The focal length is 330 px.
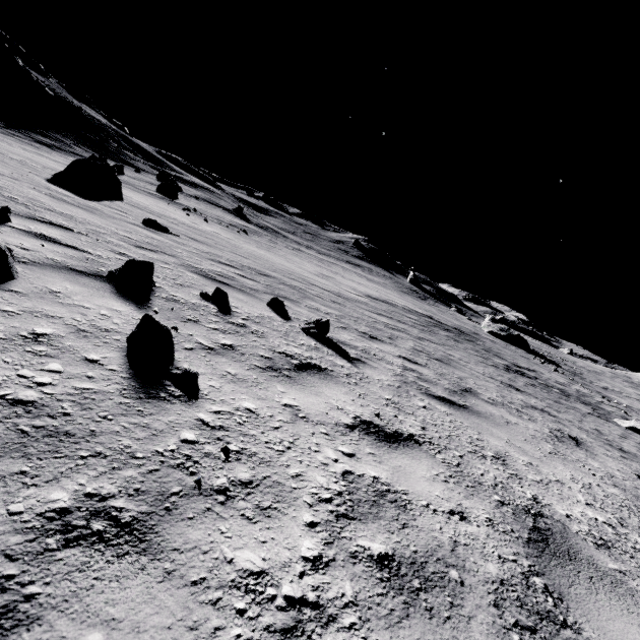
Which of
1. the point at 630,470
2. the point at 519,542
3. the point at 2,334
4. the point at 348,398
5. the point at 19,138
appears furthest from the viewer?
the point at 19,138

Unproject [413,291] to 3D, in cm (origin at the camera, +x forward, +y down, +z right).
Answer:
(6609, -589, 1912)

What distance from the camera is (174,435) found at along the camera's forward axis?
147cm

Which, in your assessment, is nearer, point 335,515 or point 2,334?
point 335,515

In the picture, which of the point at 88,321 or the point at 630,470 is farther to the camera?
the point at 630,470

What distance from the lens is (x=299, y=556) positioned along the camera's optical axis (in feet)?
3.77

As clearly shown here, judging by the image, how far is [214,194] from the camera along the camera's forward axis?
56.1 metres

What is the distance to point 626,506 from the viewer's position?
134 inches

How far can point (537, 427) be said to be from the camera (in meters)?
5.60

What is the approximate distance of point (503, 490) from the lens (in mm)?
2453

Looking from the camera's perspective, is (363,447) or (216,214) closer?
(363,447)

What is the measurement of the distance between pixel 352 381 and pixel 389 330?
266 inches

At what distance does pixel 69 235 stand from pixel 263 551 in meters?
4.81

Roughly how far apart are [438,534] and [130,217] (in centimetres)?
998

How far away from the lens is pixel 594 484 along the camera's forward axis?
3.71 m

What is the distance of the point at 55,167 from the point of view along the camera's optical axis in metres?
15.9

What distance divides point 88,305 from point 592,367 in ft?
289

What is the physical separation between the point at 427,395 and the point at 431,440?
1.57 metres

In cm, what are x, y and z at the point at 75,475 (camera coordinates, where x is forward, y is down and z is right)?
(108, 52, -81)

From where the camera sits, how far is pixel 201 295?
414cm

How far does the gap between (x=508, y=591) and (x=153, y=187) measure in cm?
3871

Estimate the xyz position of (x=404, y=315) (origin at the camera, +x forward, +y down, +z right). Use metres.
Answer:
(18.79, -0.26, 4.91)

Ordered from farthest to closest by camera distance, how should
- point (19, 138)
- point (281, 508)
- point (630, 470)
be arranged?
point (19, 138), point (630, 470), point (281, 508)
